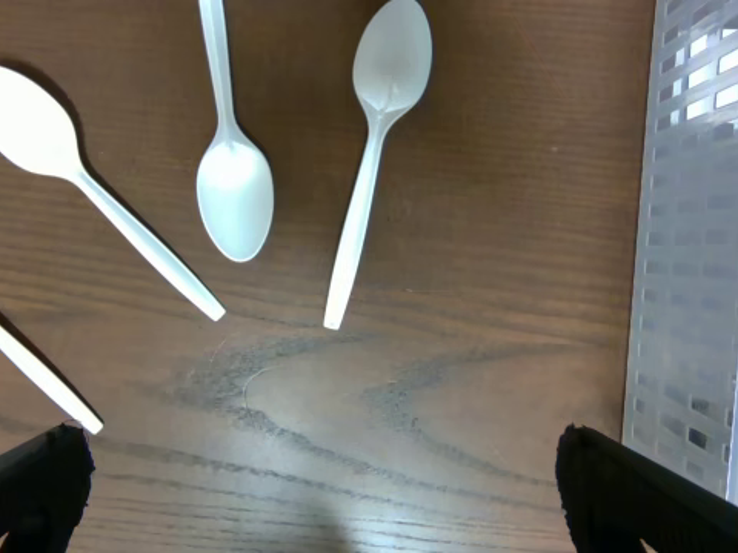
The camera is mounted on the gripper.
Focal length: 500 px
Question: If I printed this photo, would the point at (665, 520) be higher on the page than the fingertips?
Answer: no

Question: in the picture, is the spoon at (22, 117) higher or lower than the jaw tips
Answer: higher

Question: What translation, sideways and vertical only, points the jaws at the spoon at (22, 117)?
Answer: 14.6 cm to the left, then 3.5 cm up

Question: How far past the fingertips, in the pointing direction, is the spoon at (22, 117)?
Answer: roughly 18.3 cm

